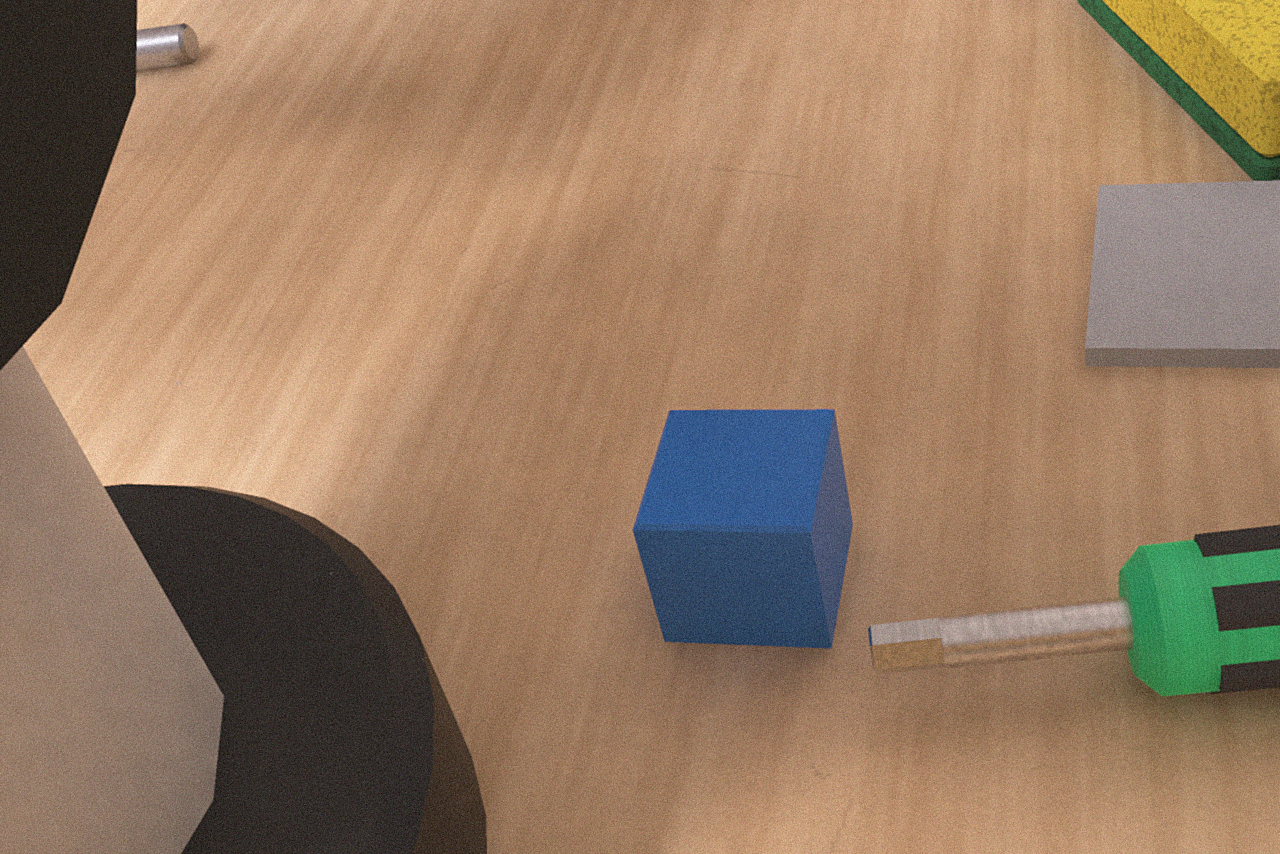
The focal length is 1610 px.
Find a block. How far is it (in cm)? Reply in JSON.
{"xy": [746, 527], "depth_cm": 23.1}
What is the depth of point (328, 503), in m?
0.295
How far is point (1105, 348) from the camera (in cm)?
27.8
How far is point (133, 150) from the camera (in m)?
0.417
